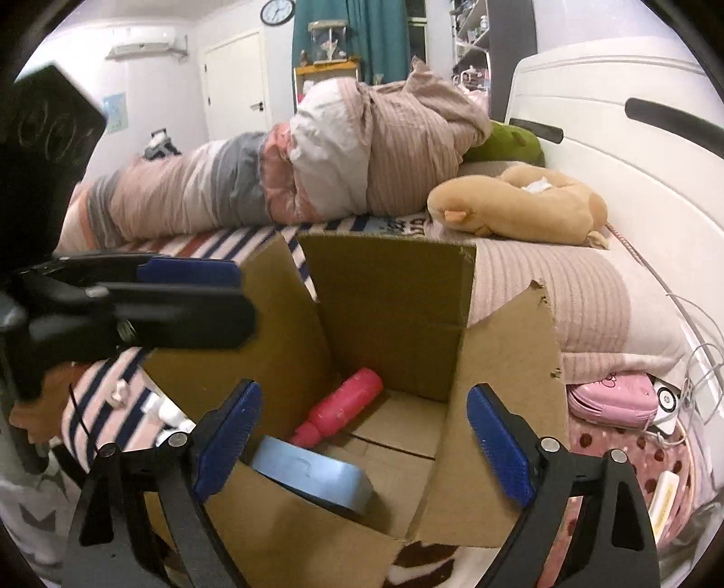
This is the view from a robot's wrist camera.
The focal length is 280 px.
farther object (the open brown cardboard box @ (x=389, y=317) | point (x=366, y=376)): point (x=366, y=376)
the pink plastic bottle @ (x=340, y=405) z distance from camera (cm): 24.1
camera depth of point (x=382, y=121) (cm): 47.0
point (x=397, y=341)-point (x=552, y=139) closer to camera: point (x=397, y=341)
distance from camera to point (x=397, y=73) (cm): 191.6
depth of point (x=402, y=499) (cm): 19.3
